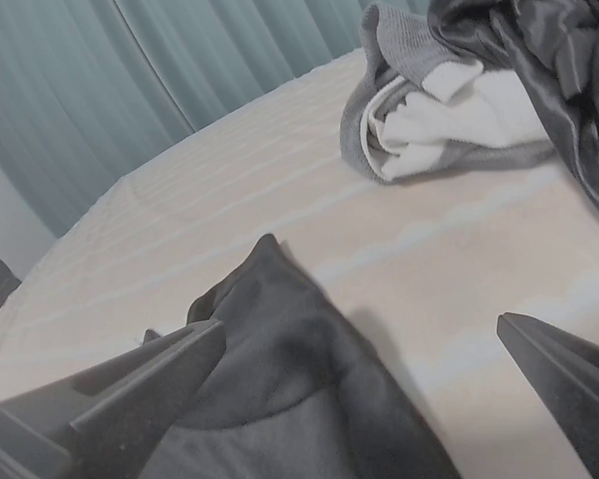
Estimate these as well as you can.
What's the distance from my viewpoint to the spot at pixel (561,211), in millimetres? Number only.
115
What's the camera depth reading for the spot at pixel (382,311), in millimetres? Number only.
144
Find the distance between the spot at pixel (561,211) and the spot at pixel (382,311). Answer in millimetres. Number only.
106
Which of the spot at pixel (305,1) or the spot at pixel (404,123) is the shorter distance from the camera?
spot at pixel (404,123)
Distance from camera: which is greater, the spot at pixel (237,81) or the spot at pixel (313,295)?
spot at pixel (237,81)
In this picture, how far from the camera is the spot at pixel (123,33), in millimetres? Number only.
1138
